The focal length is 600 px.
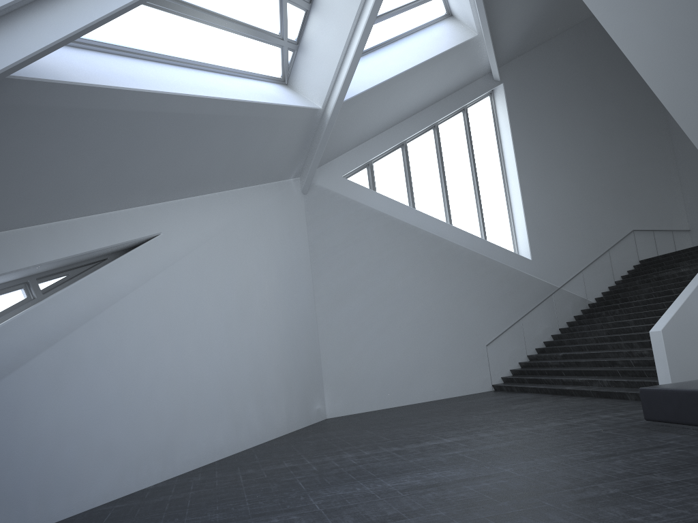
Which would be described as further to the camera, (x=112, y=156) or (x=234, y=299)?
(x=234, y=299)

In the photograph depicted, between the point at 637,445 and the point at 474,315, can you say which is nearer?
the point at 637,445

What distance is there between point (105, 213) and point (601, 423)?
7.92m

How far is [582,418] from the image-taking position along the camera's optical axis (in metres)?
9.87

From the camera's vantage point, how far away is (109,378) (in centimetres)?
775

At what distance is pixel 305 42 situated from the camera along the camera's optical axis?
42.5 feet

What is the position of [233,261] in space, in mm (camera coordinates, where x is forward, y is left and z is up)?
(11326, 2165, 6)

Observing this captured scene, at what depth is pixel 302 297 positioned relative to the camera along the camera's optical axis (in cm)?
1421

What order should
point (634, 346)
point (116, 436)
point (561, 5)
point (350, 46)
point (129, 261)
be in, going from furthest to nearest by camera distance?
point (561, 5), point (634, 346), point (350, 46), point (129, 261), point (116, 436)

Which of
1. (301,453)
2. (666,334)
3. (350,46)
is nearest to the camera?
(301,453)

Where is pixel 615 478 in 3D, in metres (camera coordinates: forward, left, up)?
(5.79, -2.55, -2.08)

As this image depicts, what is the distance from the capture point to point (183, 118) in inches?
348

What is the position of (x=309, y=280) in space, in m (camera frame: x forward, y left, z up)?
(14.77, 0.97, -0.46)

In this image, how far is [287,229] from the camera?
14.0 m

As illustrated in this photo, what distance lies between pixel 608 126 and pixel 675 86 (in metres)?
10.1

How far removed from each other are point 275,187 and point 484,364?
7.88 meters

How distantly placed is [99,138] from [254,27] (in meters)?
4.77

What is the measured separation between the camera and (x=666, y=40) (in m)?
11.2

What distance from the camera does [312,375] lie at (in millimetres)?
14054

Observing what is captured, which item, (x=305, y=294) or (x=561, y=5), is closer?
(x=305, y=294)

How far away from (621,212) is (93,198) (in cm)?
1860

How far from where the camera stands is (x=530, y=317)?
18.3 meters

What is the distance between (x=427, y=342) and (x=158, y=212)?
8.90 metres
